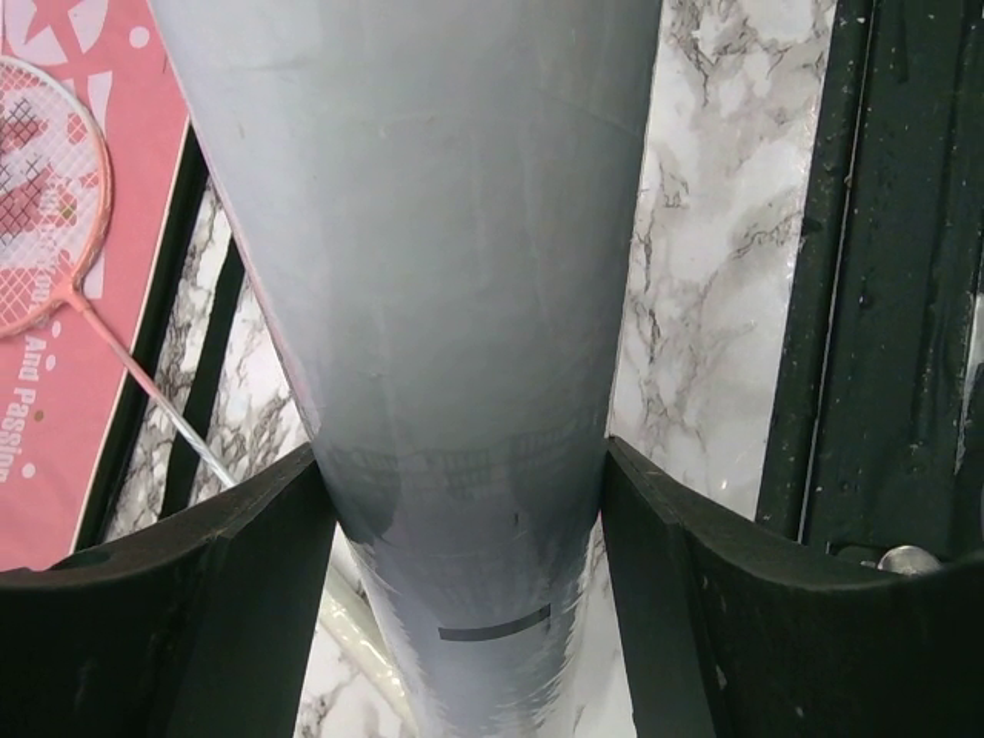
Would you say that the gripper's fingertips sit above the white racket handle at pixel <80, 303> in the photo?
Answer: No.
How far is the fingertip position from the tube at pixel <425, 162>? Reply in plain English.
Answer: The tube at pixel <425, 162> lies roughly 0.089 metres from the fingertips.
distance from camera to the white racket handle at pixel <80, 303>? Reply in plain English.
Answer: The white racket handle at pixel <80, 303> is at a depth of 0.420 metres.
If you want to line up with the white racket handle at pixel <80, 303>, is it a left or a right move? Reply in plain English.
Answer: The white racket handle at pixel <80, 303> is positioned to the gripper's left.
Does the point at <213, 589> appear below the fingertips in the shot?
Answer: Yes.
